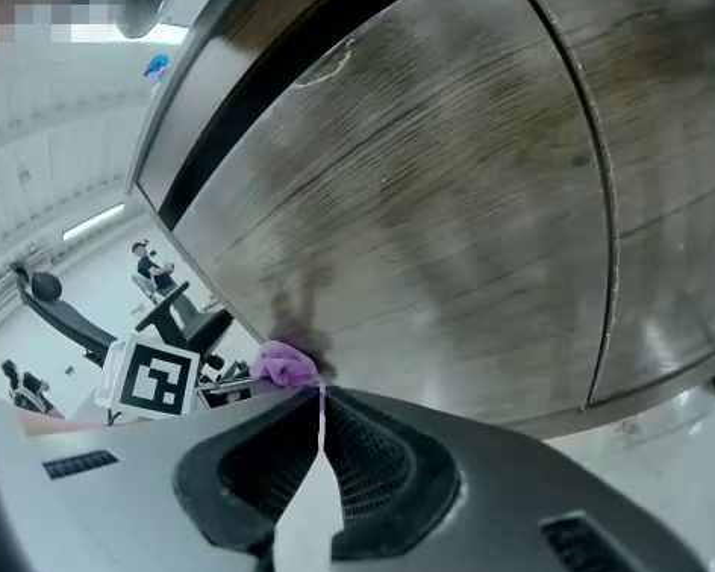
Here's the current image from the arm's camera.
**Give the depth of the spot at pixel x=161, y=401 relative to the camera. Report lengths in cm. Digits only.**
13.5

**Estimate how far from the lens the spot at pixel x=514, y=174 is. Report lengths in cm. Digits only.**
12.1

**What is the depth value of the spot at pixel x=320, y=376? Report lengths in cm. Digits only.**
30.8

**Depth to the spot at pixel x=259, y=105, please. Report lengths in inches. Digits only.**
4.9

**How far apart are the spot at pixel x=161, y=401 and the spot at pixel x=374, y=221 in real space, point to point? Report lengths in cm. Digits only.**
22.2

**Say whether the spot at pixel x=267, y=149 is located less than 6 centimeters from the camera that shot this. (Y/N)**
N

